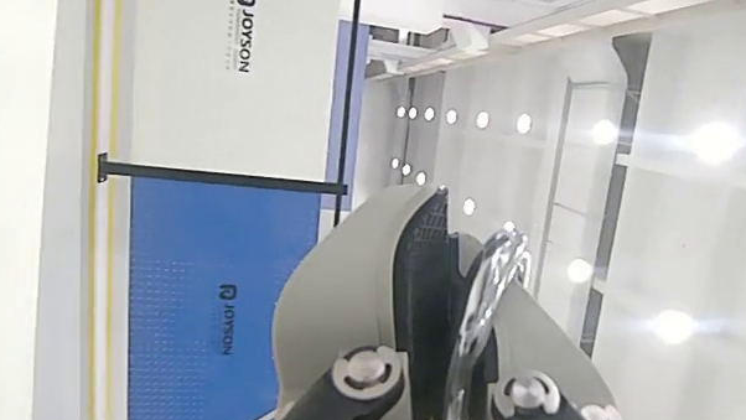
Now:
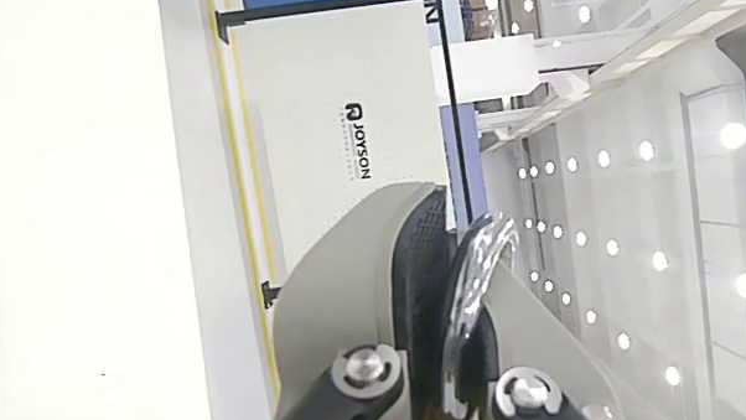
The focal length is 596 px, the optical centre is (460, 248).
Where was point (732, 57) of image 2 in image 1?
[623, 59]
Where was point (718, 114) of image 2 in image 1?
[596, 108]
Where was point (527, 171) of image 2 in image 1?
[406, 111]
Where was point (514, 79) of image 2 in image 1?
[417, 15]
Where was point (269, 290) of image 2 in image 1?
[107, 164]
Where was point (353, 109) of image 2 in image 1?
out of view
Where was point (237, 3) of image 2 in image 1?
out of view
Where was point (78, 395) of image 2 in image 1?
out of view
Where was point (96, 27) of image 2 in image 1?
out of view
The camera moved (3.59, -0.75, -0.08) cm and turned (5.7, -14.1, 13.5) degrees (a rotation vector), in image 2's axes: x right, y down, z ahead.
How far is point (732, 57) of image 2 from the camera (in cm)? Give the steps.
Match in image 1: (623, 59)
Lens distortion: small
With the camera's turn undone = (623, 59) rotated by (-5.7, 14.1, -13.5) degrees = (739, 55)
Disparity in x = 739 - 732 = 7 px, too small to triangulate
Depth by eye: about 670.9 cm
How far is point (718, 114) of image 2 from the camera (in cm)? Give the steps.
Match in image 1: (596, 108)
Lens distortion: small
With the camera's turn undone = (596, 108) rotated by (-5.7, 14.1, -13.5) degrees = (723, 113)
Disparity in x = 723 - 718 = 5 px, too small to triangulate
Depth by eye: about 703.2 cm
